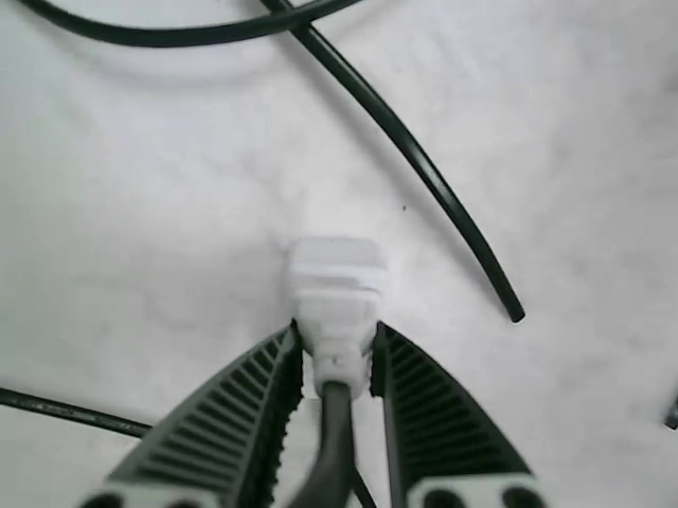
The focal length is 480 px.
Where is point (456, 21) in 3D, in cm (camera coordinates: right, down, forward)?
(3.4, -6.0, 12.9)

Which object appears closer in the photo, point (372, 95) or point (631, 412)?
point (372, 95)

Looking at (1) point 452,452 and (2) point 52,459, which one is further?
(2) point 52,459

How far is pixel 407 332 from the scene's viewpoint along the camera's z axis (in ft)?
0.554

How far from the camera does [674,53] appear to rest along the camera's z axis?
0.429 ft

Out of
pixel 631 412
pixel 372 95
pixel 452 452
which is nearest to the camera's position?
pixel 452 452

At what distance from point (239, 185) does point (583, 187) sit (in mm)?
105

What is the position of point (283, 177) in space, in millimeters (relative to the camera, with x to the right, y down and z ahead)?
(-14, -22, 146)

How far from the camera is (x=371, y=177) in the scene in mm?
146

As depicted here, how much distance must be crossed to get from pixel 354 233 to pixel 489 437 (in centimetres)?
7.8

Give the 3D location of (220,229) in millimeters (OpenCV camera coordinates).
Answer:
(-34, -6, 153)

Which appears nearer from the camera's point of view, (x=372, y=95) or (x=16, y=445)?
(x=372, y=95)

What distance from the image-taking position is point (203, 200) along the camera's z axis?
0.489 feet

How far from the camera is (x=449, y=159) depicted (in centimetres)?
14.4

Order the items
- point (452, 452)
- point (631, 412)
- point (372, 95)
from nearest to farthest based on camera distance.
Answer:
point (452, 452), point (372, 95), point (631, 412)

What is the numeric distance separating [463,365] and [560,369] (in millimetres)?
35

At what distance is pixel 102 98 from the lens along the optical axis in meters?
0.136

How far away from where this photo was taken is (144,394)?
18.2 centimetres

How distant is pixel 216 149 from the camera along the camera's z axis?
14.2cm

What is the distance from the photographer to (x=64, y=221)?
0.498 ft

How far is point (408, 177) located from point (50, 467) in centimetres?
18.7

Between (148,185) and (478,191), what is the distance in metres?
0.101

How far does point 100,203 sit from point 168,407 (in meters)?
0.083
